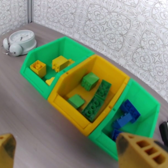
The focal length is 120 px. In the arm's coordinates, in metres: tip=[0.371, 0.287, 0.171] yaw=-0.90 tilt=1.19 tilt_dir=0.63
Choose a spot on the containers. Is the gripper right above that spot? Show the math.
Containers: at (68, 107)
Spot straight below the gripper: (61, 156)
Error right in the image ≈ 0.010 m
Error up in the image ≈ 0.098 m
Image right, in the arm's axes = (cos(yaw), sin(yaw)) = (cos(-0.90), sin(-0.90)) = (0.622, -0.783)
Image up, in the arm's axes = (-sin(yaw), cos(yaw)) = (0.783, 0.622)
Move = error right × image right + error up × image up = 0.010 × (0.622, -0.783) + 0.098 × (0.783, 0.622) = (0.083, 0.053) m
Target = tip + move = (0.371, 0.287) + (0.083, 0.053) = (0.454, 0.340) m
Length of the move = √(0.083² + 0.053²) = 0.098 m
Lined up (within 0.02 m)? 0.098 ≥ 0.02, so no
